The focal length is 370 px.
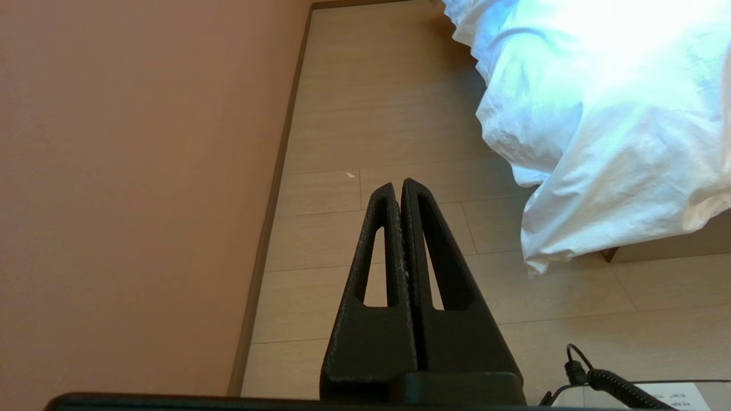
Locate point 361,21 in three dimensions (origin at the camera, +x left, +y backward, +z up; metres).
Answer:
(0.029, -2.203, 1.104)

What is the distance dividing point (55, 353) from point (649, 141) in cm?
75.6

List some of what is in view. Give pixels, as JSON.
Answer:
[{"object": "cable", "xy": [594, 377]}]

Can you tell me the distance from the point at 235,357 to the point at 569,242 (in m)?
0.674

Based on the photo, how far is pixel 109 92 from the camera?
1.549ft

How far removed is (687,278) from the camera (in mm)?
862

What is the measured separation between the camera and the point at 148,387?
505 millimetres

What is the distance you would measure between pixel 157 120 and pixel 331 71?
4.316 feet

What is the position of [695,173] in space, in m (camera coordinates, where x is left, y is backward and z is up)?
(-0.443, -0.500, 0.048)

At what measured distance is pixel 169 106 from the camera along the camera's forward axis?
0.611 m

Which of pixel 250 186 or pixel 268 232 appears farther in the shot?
pixel 268 232

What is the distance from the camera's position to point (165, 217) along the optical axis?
1.881 ft

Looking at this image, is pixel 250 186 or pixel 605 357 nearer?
pixel 605 357

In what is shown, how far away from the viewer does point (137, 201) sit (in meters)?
0.510

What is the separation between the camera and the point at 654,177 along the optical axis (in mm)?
523

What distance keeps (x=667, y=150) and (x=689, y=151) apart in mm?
24

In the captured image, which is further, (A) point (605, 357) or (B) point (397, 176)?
(B) point (397, 176)

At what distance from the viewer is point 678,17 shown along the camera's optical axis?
0.521m
